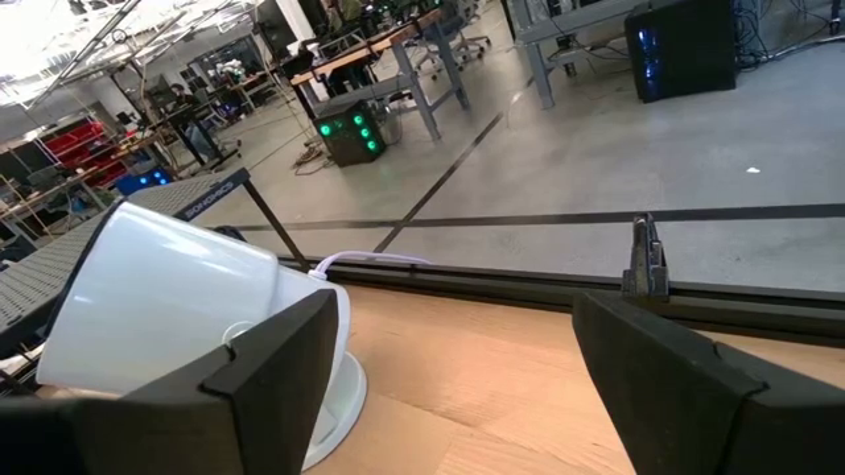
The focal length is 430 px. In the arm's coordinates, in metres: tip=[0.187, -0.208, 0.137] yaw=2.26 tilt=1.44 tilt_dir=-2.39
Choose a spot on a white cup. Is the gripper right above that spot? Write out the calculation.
White cup: pixel (173, 304)
Going straight down, the gripper lands: below the picture
Offset right in the picture ≈ -0.154 m
Offset up in the picture ≈ 0.088 m
Picture right, in the arm's axes = (cos(yaw), sin(yaw)) = (cos(2.26), sin(2.26)) = (-0.636, 0.772)
Picture up, in the arm's axes = (-sin(yaw), cos(yaw)) = (-0.772, -0.636)
Move = offset right × picture right + offset up × picture up = -0.154 × (-0.636, 0.772) + 0.088 × (-0.772, -0.636) = (0.030, -0.175) m
New position = tip + move = (0.187, -0.208) + (0.030, -0.175) = (0.217, -0.383) m
Length of the move = √(0.030² + (-0.175)²) = 0.178 m
Lined up (within 0.02 m)? 0.178 ≥ 0.02, so no
